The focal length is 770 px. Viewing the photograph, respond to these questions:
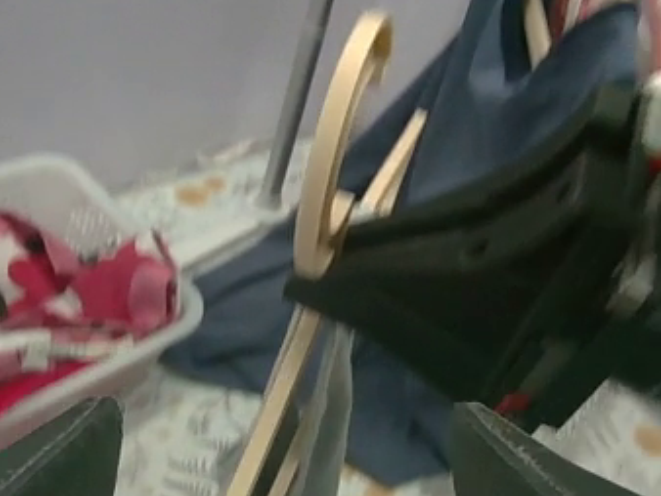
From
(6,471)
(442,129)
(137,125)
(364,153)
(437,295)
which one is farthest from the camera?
(137,125)

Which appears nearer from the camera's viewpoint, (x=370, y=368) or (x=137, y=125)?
(x=370, y=368)

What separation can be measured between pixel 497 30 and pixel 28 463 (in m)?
0.62

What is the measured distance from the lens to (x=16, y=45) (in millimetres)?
742

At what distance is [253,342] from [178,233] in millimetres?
195

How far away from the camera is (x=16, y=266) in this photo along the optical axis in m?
0.70

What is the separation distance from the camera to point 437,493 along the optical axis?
71.2cm

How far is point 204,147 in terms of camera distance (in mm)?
1015

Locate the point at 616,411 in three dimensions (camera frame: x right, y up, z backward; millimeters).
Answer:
(317, -181, -850)

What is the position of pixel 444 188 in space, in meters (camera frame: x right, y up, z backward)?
(0.098, 0.050, -0.677)

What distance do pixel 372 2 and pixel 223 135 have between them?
258mm

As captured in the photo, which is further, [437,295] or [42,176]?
[42,176]

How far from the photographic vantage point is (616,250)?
0.641ft

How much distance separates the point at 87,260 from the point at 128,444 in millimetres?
182

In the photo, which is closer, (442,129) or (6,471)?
(6,471)

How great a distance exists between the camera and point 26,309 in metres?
0.70

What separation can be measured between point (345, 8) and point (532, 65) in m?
0.43

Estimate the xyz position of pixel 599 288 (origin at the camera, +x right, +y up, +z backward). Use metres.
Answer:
(0.071, -0.011, -0.205)

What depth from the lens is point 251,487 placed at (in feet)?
0.80

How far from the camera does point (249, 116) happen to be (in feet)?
3.41

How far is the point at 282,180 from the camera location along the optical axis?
2.903ft

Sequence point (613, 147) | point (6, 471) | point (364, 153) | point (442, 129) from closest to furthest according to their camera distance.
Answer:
point (6, 471) < point (613, 147) < point (442, 129) < point (364, 153)

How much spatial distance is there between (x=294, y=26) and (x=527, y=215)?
82.7cm
